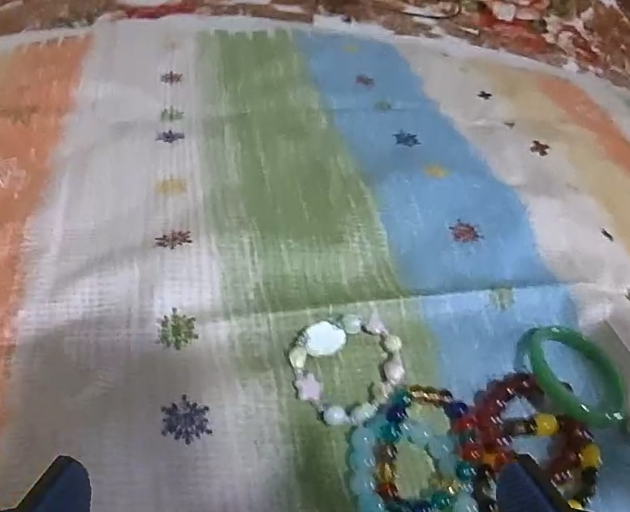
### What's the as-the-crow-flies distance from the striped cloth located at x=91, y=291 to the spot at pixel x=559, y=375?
27.1 centimetres.

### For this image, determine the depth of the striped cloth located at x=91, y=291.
24.8 centimetres.

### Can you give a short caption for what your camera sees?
Colourful bracelets on a striped cloth

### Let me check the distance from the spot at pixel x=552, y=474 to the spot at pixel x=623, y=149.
45.6 centimetres.

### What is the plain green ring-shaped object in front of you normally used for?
Wearing on the wrist

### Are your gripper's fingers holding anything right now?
No, nothing is held

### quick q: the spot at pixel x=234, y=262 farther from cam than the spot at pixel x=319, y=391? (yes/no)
Yes.

